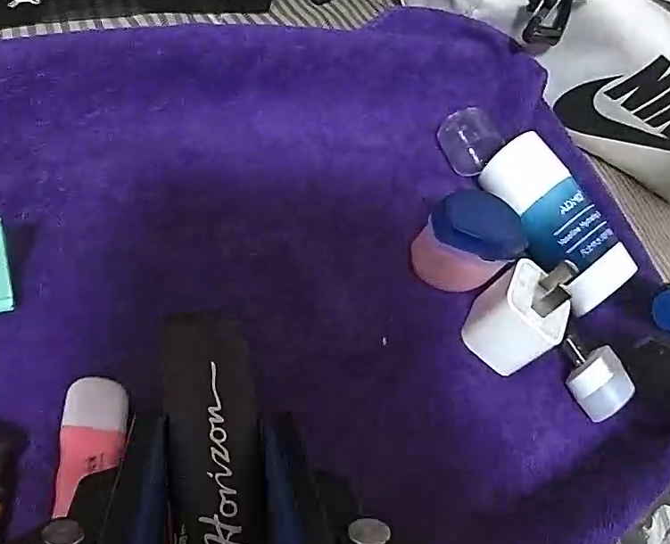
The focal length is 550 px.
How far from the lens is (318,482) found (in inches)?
3.72

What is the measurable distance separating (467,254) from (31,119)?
0.153 meters

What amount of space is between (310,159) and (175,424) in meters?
0.127

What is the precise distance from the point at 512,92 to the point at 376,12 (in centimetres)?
11.5

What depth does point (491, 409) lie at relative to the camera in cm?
18.3

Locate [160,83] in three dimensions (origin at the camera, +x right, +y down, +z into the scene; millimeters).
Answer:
(-60, -68, 179)

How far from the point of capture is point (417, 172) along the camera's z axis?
231 millimetres

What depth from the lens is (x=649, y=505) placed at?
6.00 inches

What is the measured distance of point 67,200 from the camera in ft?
0.521

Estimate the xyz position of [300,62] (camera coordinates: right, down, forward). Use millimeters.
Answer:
(-11, -82, 205)

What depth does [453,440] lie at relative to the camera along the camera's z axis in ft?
0.561

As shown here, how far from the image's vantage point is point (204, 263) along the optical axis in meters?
0.167

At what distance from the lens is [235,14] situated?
258mm

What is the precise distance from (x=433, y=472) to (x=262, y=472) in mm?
74

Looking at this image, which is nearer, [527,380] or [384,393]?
[384,393]

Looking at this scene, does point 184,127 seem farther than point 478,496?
Yes

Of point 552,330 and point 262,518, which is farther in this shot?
point 552,330

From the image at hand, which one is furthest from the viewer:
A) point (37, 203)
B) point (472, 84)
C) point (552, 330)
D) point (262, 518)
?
point (472, 84)

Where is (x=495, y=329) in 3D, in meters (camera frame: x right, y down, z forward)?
(0.055, 0.019, 0.181)

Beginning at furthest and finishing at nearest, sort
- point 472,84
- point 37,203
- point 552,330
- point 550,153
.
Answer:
point 472,84, point 550,153, point 552,330, point 37,203

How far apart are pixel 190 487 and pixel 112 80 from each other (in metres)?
0.137

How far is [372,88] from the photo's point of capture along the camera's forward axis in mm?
229

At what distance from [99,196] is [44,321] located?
48mm
